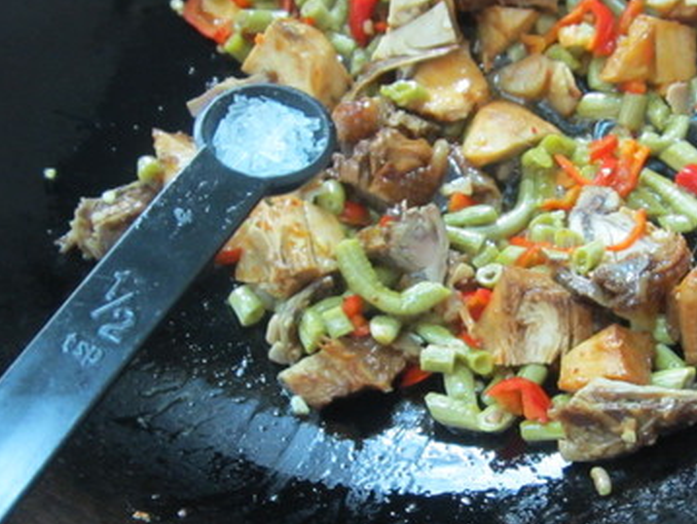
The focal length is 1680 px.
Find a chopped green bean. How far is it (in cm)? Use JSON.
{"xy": [378, 289], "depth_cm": 35.8}
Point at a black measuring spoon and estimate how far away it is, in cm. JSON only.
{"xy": [119, 310], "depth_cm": 28.0}
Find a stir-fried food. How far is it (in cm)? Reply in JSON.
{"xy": [536, 121], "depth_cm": 38.0}
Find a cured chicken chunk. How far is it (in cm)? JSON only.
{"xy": [631, 415], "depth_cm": 32.7}
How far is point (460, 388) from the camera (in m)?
0.351
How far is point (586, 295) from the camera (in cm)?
34.9
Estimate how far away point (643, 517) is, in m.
0.329
